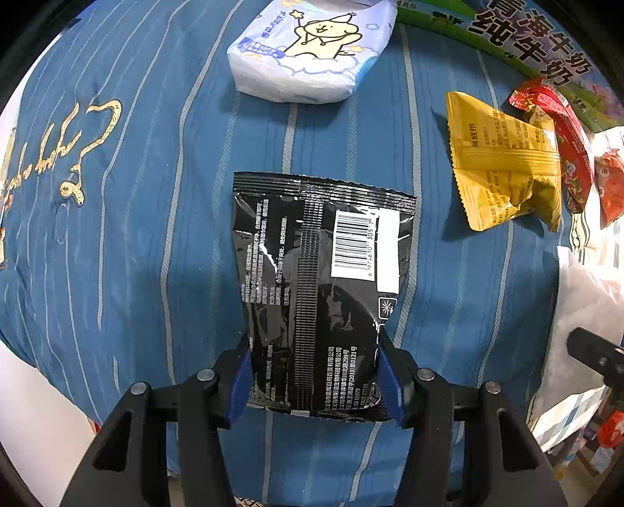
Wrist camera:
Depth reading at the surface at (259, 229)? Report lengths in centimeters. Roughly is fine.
10 cm

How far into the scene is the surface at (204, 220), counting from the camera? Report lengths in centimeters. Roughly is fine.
11 cm

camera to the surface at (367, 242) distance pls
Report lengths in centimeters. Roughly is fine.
10 cm

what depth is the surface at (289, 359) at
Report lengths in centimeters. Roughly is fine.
9 cm

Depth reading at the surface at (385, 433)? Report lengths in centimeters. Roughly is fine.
11 cm

